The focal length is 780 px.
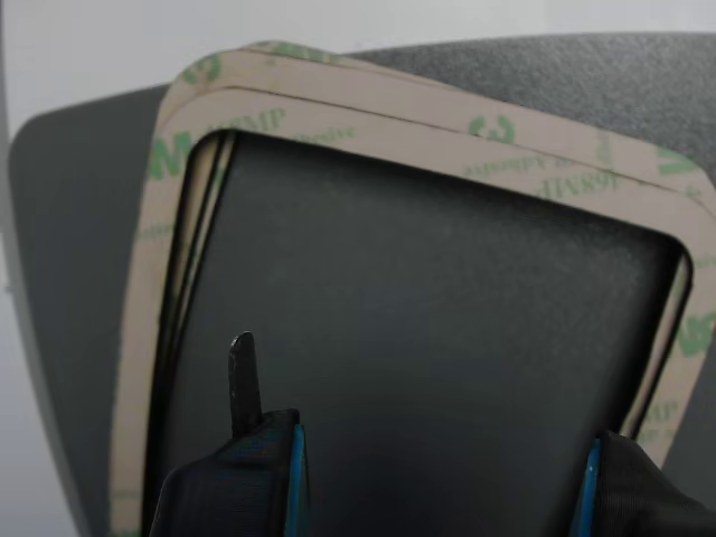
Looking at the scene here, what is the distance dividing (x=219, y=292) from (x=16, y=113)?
3.77 inches

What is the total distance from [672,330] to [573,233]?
0.135ft

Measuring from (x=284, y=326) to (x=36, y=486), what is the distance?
13.1 cm

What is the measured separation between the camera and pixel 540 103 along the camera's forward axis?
204 millimetres

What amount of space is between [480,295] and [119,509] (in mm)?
137

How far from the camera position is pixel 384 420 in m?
0.23

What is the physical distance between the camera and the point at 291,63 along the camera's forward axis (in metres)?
0.19

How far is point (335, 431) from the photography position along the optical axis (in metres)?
0.24

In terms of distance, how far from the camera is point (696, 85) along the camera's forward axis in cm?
19.5

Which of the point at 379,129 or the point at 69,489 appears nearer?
the point at 379,129

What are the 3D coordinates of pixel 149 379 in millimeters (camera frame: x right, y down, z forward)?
(-66, 28, 220)

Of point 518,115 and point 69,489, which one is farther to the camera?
point 69,489

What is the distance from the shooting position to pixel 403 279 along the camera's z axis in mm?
224

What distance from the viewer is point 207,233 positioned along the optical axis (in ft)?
0.75

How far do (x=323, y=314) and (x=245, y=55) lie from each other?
0.08 metres

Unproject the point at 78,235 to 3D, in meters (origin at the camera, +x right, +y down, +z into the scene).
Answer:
(-0.095, -0.017, 0.235)

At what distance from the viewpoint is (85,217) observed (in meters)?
0.23

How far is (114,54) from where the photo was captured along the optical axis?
21.8 cm

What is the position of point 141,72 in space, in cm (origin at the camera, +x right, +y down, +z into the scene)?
(-7.0, -6.6, 21.8)

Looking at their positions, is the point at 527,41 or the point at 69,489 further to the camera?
the point at 69,489

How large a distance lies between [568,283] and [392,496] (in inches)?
3.50
